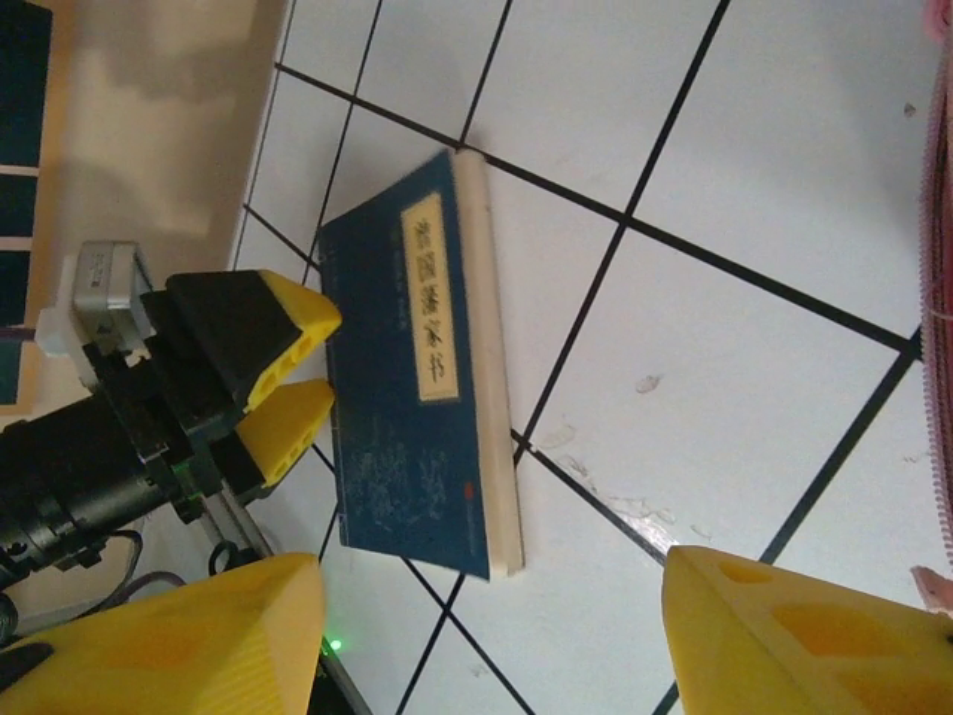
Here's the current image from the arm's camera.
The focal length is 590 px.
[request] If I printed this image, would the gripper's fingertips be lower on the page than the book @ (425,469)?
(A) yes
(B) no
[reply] A
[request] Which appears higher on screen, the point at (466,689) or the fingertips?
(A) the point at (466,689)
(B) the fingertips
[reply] B
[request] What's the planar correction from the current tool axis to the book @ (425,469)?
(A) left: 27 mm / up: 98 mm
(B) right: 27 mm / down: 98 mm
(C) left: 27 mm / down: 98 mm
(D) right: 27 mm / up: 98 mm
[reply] C
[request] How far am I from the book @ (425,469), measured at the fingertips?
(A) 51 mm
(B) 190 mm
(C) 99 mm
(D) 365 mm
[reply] B
